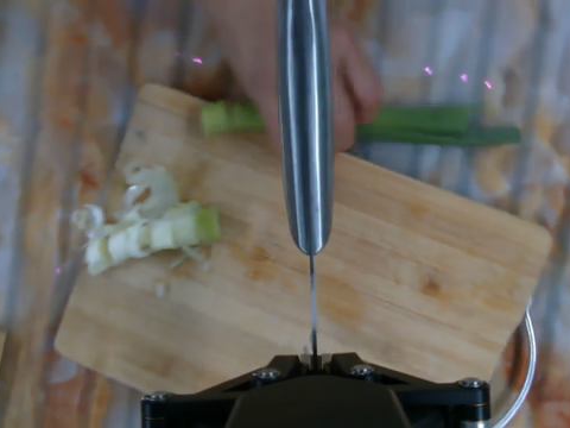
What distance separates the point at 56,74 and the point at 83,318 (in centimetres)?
20.4

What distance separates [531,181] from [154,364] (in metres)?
0.329

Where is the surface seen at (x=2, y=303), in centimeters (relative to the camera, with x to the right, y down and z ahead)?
(-24.2, 7.7, 47.8)

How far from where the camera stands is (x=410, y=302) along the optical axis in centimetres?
40.2

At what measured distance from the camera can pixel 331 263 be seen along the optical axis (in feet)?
1.351

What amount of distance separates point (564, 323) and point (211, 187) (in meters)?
0.292

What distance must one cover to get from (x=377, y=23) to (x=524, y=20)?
0.111 meters

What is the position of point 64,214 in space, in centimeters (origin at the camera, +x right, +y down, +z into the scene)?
(-18.5, 0.1, 46.7)

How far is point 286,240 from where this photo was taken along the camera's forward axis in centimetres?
41.8

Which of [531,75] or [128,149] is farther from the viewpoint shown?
[128,149]

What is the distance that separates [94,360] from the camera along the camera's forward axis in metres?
0.449

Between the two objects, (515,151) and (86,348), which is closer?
(515,151)

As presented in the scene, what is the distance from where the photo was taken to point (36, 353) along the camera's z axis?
0.474m

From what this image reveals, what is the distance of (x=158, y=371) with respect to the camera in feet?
1.437

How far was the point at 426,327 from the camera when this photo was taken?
0.400m

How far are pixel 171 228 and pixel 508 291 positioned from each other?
0.844 ft

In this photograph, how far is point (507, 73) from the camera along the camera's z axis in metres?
0.403

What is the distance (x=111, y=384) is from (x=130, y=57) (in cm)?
27.3

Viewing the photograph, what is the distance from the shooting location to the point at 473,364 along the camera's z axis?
39.4cm

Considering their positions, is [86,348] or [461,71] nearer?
[461,71]

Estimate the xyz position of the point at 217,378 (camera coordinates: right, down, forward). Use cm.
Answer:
(-5.3, 13.0, 42.8)
